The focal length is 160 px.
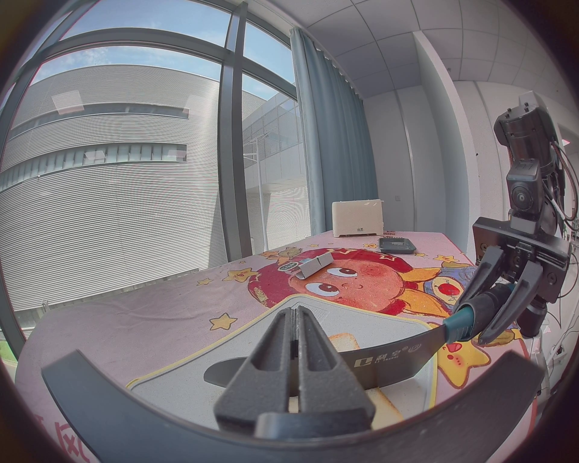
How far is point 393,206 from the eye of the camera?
259.4 cm

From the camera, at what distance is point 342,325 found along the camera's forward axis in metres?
0.15

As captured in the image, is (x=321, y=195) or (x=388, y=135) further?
(x=388, y=135)

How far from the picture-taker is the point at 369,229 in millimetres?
663

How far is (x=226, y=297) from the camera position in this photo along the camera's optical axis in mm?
238

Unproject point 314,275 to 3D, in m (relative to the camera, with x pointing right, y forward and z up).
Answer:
(0.051, 0.297, -0.087)

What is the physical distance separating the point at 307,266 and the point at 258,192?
778 millimetres

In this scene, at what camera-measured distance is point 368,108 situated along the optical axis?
2.43 m

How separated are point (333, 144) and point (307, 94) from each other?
45.7 centimetres

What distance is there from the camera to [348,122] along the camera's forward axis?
63.70 inches

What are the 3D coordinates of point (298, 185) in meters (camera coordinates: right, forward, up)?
(0.084, 1.251, 0.366)

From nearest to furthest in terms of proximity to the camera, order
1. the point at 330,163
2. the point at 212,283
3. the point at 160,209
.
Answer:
1. the point at 212,283
2. the point at 160,209
3. the point at 330,163

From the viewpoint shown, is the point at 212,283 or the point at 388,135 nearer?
the point at 212,283

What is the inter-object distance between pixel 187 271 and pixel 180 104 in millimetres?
894

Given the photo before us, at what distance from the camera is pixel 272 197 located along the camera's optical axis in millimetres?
1063

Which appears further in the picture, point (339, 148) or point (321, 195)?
point (339, 148)

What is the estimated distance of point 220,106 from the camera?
74.0 centimetres

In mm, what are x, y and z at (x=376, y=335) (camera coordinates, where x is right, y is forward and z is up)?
(87, 127, -104)

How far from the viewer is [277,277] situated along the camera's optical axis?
0.31 m

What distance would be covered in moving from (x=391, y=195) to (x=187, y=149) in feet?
10.20

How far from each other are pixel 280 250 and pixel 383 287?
0.35m

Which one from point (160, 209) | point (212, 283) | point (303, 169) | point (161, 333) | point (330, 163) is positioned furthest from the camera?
point (303, 169)

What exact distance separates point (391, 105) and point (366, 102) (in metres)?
0.52
